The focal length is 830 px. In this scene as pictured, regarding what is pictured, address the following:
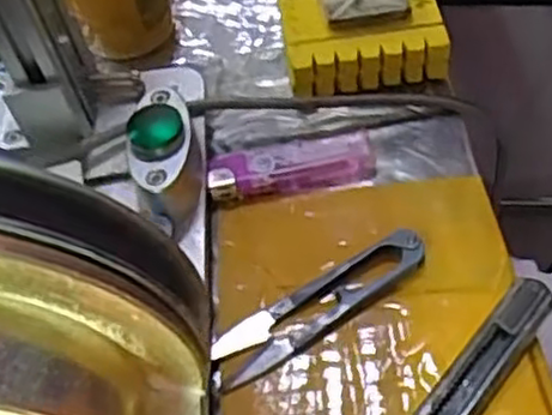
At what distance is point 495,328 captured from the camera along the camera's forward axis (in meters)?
0.32

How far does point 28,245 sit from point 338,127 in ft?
0.92

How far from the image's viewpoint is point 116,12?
430 mm

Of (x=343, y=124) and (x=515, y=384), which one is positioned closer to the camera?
(x=515, y=384)

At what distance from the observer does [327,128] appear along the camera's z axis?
1.355 feet

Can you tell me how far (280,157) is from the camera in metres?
0.39

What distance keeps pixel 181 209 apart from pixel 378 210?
3.54 inches

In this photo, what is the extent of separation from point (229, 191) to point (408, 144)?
90 millimetres

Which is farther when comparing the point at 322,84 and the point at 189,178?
the point at 322,84

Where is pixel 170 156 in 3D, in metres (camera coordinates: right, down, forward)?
(-0.043, -0.022, 0.352)

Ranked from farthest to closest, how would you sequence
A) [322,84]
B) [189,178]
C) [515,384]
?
[322,84] > [189,178] > [515,384]

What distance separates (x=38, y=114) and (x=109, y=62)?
103 mm

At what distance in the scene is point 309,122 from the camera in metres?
0.41

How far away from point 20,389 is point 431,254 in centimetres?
22.4

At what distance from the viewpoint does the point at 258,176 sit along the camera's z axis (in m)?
0.39

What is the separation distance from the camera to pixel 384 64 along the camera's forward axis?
0.41m

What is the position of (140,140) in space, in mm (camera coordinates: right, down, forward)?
(-56, -28, 353)

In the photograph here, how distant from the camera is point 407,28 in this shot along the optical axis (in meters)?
0.41

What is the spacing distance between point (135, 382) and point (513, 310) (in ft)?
0.60

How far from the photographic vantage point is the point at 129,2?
1.399ft

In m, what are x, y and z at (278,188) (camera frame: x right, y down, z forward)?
(0.002, -0.009, 0.386)

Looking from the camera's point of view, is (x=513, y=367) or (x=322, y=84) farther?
(x=322, y=84)

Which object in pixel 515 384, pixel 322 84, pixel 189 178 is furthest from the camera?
pixel 322 84
